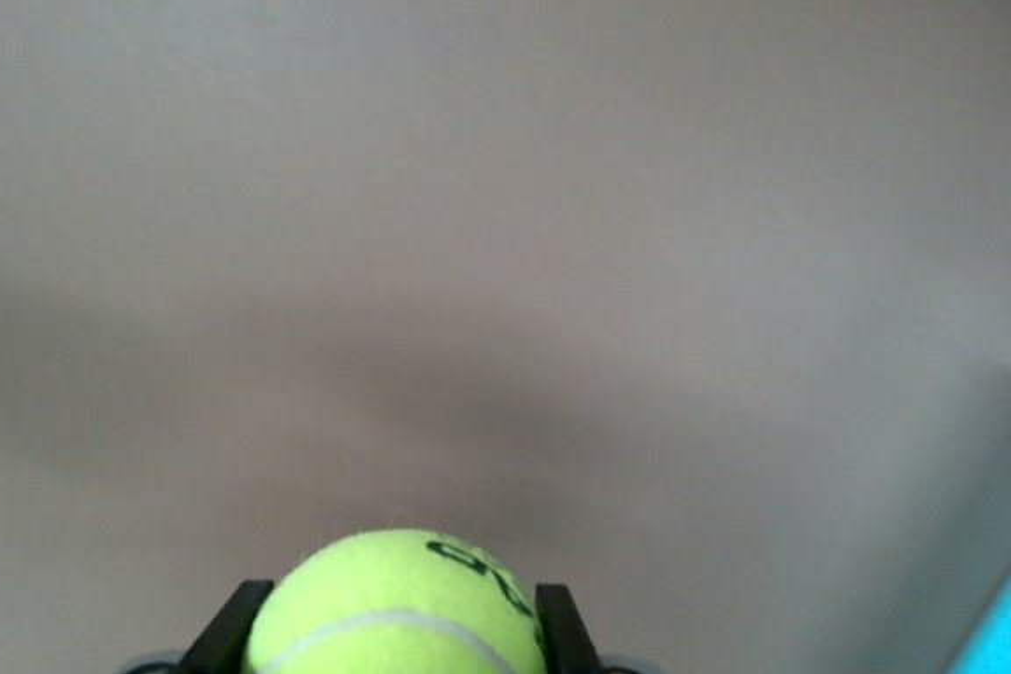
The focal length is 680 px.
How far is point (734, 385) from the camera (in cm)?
31.6
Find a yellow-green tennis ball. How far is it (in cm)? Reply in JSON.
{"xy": [397, 667], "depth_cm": 12.3}
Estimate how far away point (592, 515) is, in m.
0.323
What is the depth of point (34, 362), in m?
0.271
